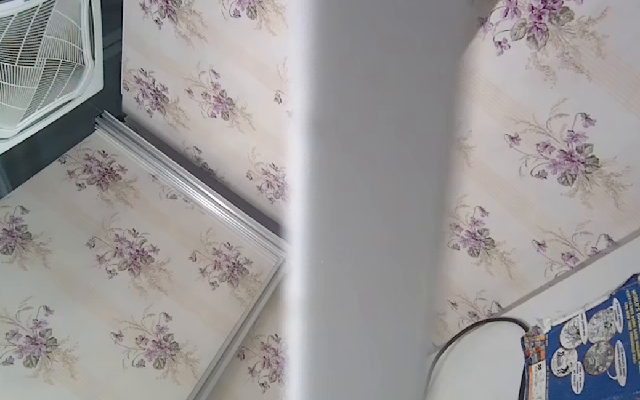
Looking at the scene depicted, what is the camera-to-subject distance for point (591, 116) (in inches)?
23.36

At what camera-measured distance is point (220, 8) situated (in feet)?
2.56

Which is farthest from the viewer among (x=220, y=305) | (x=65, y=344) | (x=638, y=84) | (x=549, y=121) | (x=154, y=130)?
(x=154, y=130)

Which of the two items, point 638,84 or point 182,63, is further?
point 182,63

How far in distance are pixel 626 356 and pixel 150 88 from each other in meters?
0.99

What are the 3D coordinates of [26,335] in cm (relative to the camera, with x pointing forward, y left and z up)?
(70.3, 52.4, -22.6)

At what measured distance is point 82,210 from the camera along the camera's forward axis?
2.881ft

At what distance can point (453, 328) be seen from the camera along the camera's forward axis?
928mm

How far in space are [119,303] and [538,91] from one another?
810 mm

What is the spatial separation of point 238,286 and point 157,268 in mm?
178

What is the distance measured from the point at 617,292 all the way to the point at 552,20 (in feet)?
1.08

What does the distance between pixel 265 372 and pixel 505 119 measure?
62.3 centimetres

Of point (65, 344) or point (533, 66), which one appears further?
point (65, 344)

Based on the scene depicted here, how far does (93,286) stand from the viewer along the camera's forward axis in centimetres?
79.9

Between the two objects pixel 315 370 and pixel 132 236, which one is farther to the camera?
pixel 132 236

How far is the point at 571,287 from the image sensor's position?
2.149ft

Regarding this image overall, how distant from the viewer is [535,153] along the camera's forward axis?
657 mm

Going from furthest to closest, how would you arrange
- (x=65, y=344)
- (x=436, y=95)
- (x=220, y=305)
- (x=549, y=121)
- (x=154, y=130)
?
(x=154, y=130), (x=220, y=305), (x=65, y=344), (x=549, y=121), (x=436, y=95)

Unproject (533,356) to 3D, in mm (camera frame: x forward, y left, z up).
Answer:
(566, -288, -199)

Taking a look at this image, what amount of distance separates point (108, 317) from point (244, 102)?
1.597ft

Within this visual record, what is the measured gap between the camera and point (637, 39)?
52.8 cm

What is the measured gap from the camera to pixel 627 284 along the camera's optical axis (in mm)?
492

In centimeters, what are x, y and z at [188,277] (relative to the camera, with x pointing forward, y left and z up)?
(88.9, 28.9, -16.0)
